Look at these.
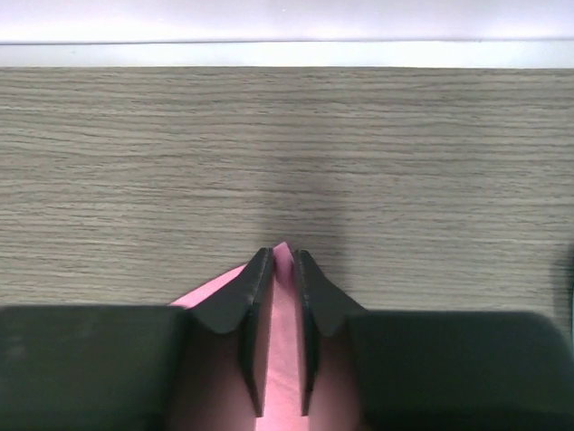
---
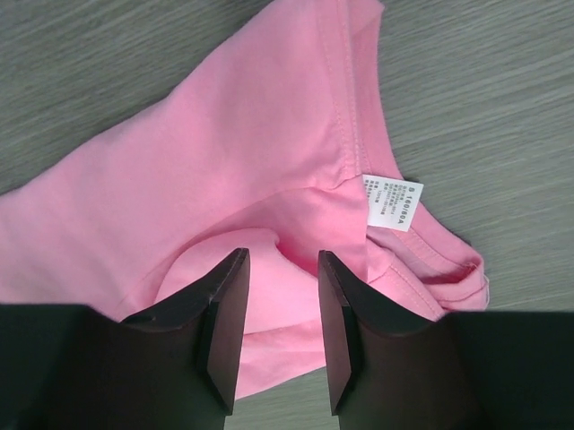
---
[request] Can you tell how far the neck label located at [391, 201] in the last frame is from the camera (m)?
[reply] Close to 0.200 m.
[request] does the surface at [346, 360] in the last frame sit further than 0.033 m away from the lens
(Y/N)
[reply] Y
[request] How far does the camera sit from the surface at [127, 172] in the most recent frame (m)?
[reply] Estimated at 0.194 m.
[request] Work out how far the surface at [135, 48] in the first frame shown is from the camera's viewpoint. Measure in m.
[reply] It's 0.175 m away.
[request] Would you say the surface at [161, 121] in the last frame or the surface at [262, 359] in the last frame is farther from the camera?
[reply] I'd go with the surface at [262, 359] in the last frame.
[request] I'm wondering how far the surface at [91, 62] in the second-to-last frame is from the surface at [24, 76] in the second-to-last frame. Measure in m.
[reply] 0.031 m
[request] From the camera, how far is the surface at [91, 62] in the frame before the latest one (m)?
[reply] Approximately 0.178 m.
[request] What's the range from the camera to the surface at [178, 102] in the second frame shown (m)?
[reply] It's 0.171 m away.
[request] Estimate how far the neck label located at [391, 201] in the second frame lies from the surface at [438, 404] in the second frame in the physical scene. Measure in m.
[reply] It comes to 0.167 m.
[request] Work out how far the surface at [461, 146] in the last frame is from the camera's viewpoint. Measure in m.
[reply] Maybe 0.188 m.
